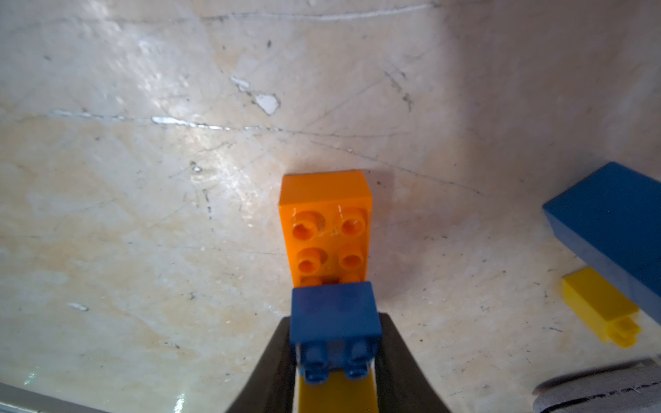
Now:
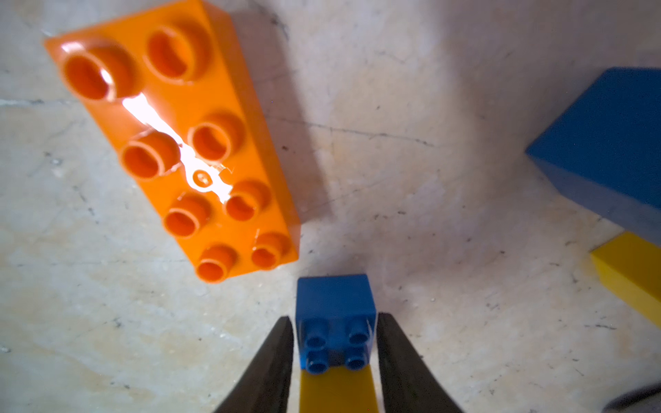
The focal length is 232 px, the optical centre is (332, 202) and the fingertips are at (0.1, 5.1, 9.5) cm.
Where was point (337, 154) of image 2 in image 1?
[414, 192]
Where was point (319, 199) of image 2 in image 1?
[389, 220]
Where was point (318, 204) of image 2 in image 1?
[388, 224]
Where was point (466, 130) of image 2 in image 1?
[508, 187]
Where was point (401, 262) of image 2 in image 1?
[431, 271]
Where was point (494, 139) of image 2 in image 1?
[524, 195]
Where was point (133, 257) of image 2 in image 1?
[228, 247]
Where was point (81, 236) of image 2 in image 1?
[192, 227]
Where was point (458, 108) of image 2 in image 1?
[508, 173]
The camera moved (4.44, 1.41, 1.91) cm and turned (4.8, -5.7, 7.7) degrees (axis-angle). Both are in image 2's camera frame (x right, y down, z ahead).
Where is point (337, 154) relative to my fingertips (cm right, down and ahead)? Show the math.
Match in image 1: (414, 192)
Lens distortion: small
Without the rotation = (414, 192) rotated by (-4.8, 5.7, -7.7) degrees = (440, 198)
Parallax in x = 440 - 337 = 103 px
Pixels from centre = 440 - 332 = 108 px
Depth = (focal length · move right - pixels from centre · move ahead) / parallax = (232 · 4.44 - 108 · 1.91) / 103 = (1030.08 - 206.28) / 103 = 823.8 / 103 = 8.0 cm
Right of the camera = (x - centre x) · depth / focal length = (337 - 332) · 8.0 / 232 = 0.2 cm
Down from the camera = (y - centre y) · depth / focal length = (154 - 202) · 8.0 / 232 = -1.7 cm
From the fingertips = (right, down, depth) - fingertips = (0.2, -1.7, 8.0) - (0.1, 5.1, 9.5) = (0.1, -6.8, -1.5) cm
Between the fingers? no
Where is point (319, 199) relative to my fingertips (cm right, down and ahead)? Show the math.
Match in image 1: (389, 220)
Lens distortion: small
Without the rotation = (389, 220) rotated by (-4.8, 5.7, -7.7) degrees = (418, 231)
Parallax in x = 418 - 319 = 99 px
Pixels from centre = 418 - 332 = 86 px
Depth = (focal length · move right - pixels from centre · move ahead) / parallax = (232 · 4.44 - 86 · 1.91) / 99 = (1030.08 - 164.26) / 99 = 865.82 / 99 = 8.7 cm
Right of the camera = (x - centre x) · depth / focal length = (319 - 332) · 8.7 / 232 = -0.5 cm
Down from the camera = (y - centre y) · depth / focal length = (199 - 202) · 8.7 / 232 = -0.1 cm
From the fingertips = (right, down, depth) - fingertips = (-0.5, -0.1, 8.7) - (0.1, 5.1, 9.5) = (-0.6, -5.2, -0.8) cm
Between the fingers? no
